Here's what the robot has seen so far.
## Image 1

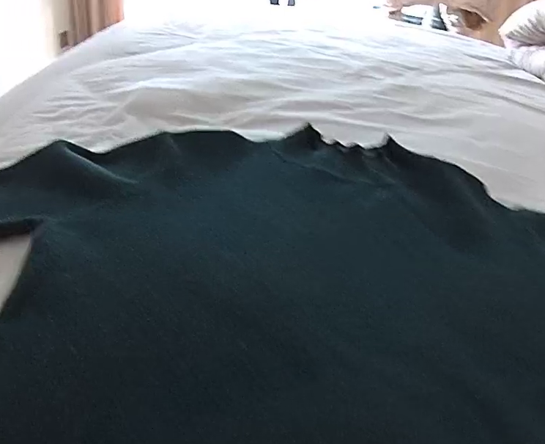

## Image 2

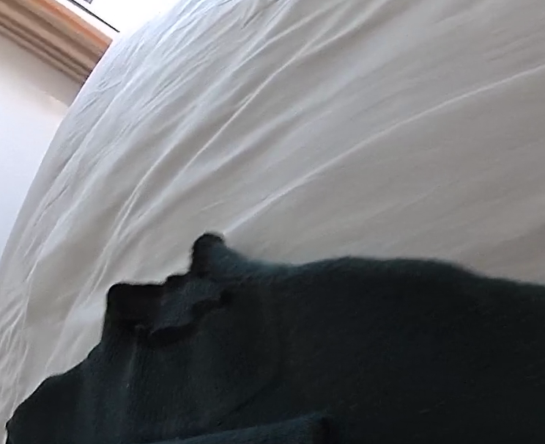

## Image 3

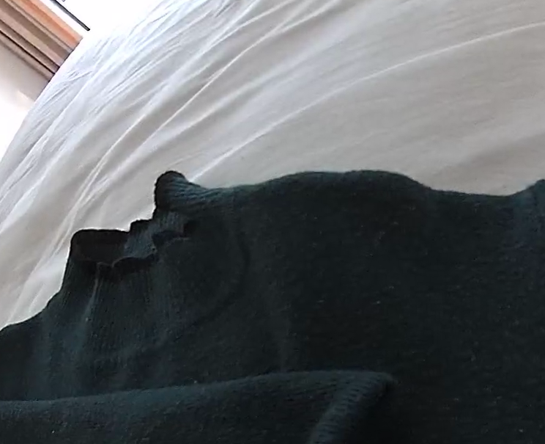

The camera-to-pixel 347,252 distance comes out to 15.1 centimeters.
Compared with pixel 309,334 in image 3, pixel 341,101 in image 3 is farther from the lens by 9.1 centimeters.
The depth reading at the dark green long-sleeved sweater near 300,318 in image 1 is 27.8 centimeters.
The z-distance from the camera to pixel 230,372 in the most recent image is 16.0 centimeters.
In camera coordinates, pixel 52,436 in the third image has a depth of 17.6 centimeters.
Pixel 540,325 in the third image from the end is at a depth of 30.2 centimeters.
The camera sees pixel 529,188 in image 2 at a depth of 15.1 centimeters.
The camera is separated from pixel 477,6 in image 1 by 211.1 centimeters.
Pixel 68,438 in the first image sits 19.8 centimeters from the camera.
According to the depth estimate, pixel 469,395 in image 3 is 10.8 centimeters from the camera.
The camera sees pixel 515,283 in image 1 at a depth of 34.3 centimeters.
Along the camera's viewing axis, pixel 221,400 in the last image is 13.4 centimeters out.
